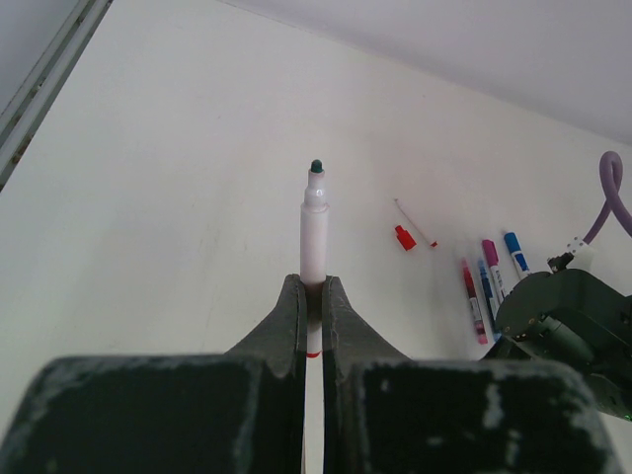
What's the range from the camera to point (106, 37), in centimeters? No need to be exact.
52 centimeters
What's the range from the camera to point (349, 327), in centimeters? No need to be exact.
9 centimeters
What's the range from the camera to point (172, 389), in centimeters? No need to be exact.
3 centimeters
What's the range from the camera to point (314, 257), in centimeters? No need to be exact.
12 centimeters
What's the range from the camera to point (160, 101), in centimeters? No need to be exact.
50 centimeters
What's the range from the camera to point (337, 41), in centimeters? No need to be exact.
68 centimeters
